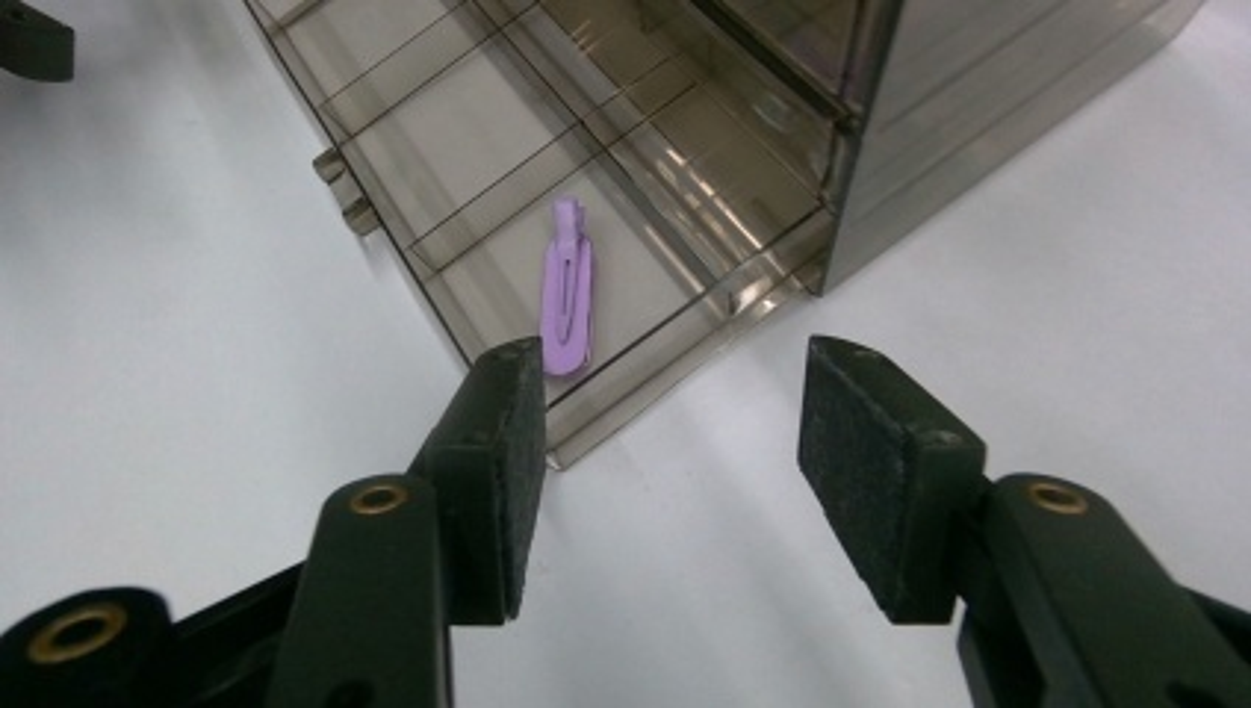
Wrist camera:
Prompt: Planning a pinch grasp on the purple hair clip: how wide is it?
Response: approximately 0.6 inches

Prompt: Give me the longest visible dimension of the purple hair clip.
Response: approximately 2.1 inches

